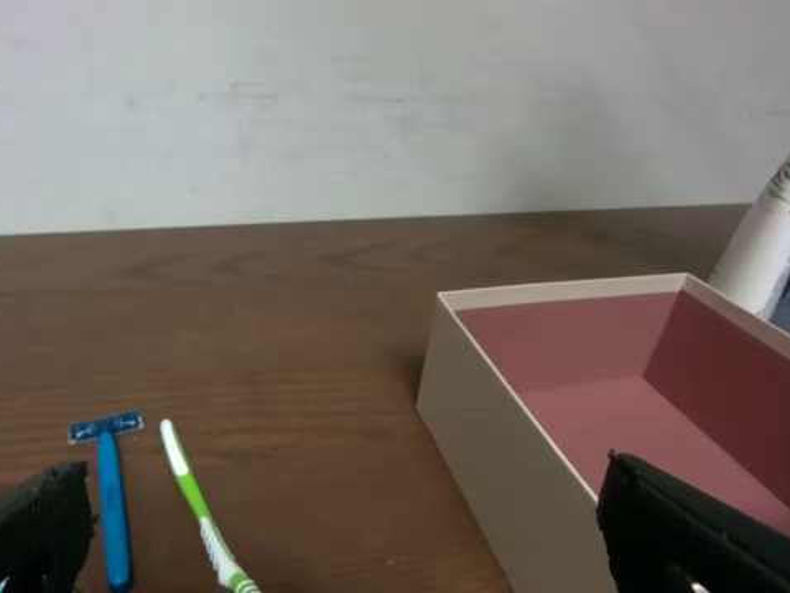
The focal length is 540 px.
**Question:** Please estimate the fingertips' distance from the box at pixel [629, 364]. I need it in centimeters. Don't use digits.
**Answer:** thirty-eight centimetres

